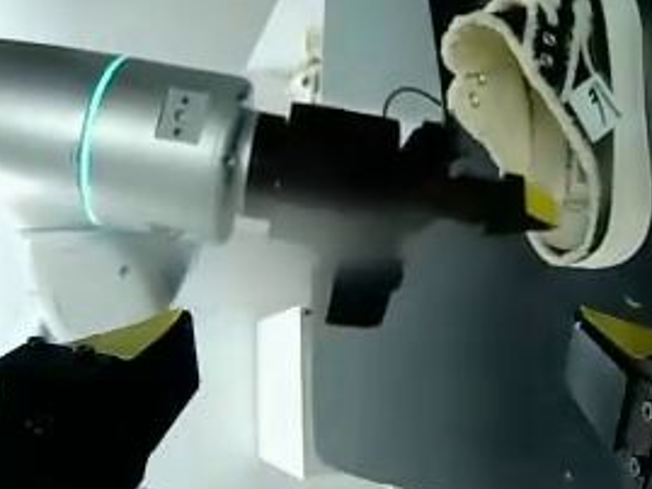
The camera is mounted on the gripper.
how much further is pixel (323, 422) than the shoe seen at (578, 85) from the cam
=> 0.479 metres
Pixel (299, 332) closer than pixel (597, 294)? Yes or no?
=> No
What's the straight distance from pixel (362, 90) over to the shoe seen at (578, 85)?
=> 0.247 metres
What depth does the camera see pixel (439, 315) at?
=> 0.492 metres
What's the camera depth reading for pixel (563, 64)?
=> 0.265 metres
